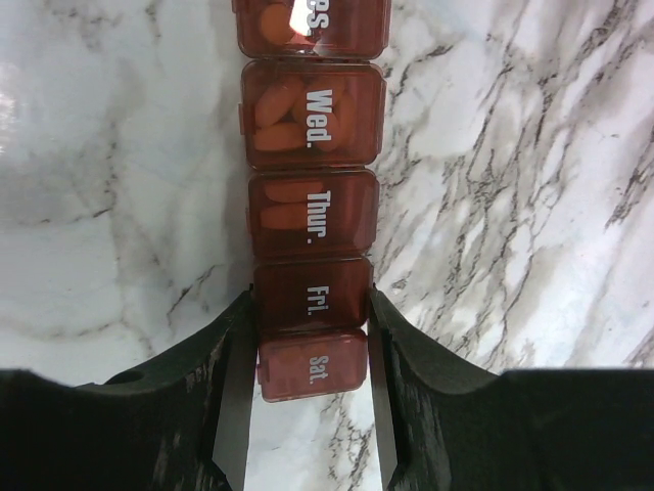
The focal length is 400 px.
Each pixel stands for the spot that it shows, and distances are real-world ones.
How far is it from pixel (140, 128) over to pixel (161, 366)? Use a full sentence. distance from pixel (140, 128) to pixel (161, 366) is roughly 73mm
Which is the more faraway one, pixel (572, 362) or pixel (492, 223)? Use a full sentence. Out of pixel (572, 362) and pixel (492, 223), the one further from the camera is pixel (572, 362).
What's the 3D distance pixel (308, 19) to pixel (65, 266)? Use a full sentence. The segment joining pixel (308, 19) and pixel (65, 266) has a length of 104mm.
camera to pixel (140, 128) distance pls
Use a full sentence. From the look of it, pixel (140, 128) is 118mm from the camera.
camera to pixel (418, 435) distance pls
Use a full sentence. Pixel (418, 435) lies at roughly 68mm from the camera.
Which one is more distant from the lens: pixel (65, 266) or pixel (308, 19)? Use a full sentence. Out of pixel (65, 266) and pixel (308, 19), the one further from the camera is pixel (65, 266).
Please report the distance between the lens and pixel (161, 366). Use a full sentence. Pixel (161, 366) lies at roughly 81mm from the camera.
